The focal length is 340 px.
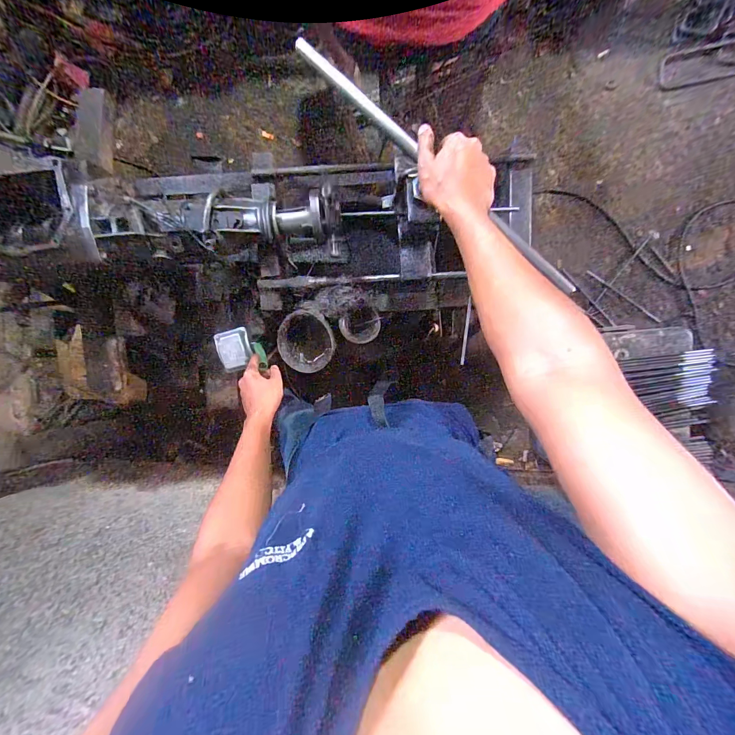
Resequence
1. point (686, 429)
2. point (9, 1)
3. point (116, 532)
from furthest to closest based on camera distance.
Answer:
point (9, 1)
point (686, 429)
point (116, 532)

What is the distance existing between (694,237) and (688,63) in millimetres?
626

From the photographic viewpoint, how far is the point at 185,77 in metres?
1.278

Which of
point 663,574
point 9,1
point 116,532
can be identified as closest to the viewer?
point 663,574

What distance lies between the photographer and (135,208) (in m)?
0.563

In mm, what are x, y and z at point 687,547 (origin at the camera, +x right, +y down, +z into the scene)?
(180, 102, 194)

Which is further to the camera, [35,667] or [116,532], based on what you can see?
[116,532]

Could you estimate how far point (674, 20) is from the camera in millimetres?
1275

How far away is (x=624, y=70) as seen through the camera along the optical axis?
52.66 inches

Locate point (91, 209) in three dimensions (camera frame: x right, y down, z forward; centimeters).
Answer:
(-45.8, -26.0, 55.9)

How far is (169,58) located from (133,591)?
1.706 metres

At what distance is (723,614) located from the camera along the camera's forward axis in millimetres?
169

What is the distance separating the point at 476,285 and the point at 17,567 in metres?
1.143

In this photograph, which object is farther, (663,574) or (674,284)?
(674,284)

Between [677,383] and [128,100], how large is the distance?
208.8cm

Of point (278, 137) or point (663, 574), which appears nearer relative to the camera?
point (663, 574)

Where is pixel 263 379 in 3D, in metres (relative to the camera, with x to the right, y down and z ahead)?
(-0.186, 0.022, 0.595)

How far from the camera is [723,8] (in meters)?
1.267

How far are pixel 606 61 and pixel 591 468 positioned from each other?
1.814m

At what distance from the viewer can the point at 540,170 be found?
1322 mm

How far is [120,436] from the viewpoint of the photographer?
4.152ft

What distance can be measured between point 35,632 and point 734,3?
2650 mm

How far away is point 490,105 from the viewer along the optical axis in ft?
4.294
